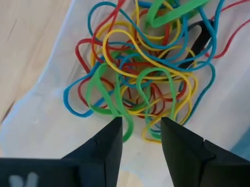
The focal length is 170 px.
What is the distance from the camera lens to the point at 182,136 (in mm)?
77

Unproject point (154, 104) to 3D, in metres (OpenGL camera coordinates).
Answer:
(0.026, -0.010, -0.149)

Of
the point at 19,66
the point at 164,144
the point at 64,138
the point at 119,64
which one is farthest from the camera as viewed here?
the point at 64,138

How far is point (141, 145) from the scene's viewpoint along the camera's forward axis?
0.178 m

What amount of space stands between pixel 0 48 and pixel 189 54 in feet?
0.531

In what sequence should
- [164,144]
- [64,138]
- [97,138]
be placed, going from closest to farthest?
[97,138] < [164,144] < [64,138]

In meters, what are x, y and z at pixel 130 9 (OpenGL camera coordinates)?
(0.004, 0.064, -0.129)

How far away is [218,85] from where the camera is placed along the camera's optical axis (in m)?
0.167

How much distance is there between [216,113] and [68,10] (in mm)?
173

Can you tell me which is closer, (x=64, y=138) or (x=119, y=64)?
(x=119, y=64)

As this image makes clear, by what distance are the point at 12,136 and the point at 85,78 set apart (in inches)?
3.98

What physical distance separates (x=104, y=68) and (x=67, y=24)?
54 millimetres

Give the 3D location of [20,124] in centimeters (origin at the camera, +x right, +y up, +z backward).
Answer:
(-10.4, -3.1, -16.4)

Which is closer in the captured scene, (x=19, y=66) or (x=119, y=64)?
(x=119, y=64)

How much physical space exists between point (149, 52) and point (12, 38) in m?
0.119

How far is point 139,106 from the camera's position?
145 millimetres

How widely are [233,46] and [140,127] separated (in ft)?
0.383

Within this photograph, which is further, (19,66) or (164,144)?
(19,66)

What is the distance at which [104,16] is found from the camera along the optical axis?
0.471ft

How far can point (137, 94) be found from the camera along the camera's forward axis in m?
0.152

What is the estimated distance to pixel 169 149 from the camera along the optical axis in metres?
0.088

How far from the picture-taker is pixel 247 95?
0.172 metres

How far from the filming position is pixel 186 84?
136mm
